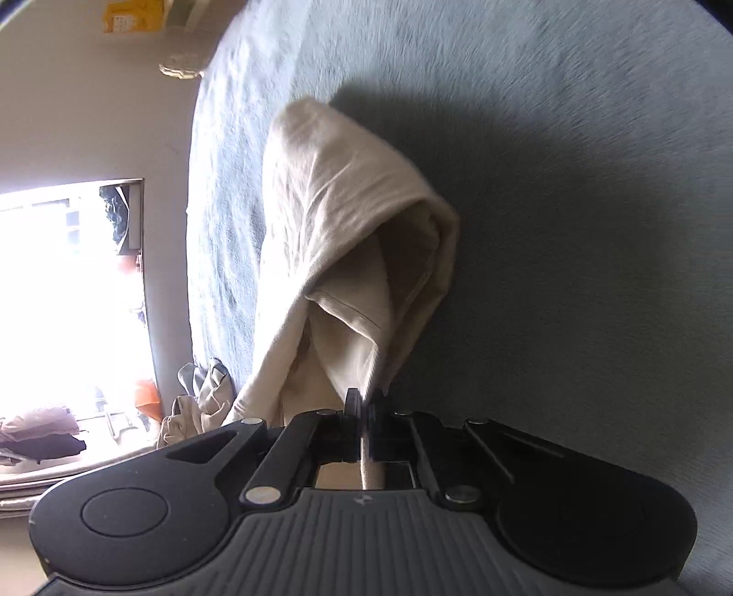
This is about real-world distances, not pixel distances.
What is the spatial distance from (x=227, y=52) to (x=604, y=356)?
819 mm

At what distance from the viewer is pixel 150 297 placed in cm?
141.1

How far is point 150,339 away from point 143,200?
0.673 m

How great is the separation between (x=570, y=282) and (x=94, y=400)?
110.45 inches

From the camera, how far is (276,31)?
35.1 cm

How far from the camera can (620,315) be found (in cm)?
11.5

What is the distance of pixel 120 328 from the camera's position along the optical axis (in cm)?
189.6

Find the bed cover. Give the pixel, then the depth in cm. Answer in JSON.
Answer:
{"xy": [572, 229], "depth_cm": 12.8}

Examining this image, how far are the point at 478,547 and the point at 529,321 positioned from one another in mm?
125

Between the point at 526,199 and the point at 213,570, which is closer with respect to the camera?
the point at 213,570

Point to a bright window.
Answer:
(68, 298)

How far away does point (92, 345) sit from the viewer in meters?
1.816

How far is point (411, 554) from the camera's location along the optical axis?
0.153ft

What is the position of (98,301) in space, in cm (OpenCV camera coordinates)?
(-169.6, -15.5, 174.2)

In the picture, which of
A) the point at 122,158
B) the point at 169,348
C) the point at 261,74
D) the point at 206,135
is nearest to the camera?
the point at 261,74

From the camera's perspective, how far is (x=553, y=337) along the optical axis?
0.467 feet

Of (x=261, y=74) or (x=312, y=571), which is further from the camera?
(x=261, y=74)

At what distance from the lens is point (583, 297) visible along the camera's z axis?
0.128m

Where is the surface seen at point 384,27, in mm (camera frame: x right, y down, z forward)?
(14, -235, 201)
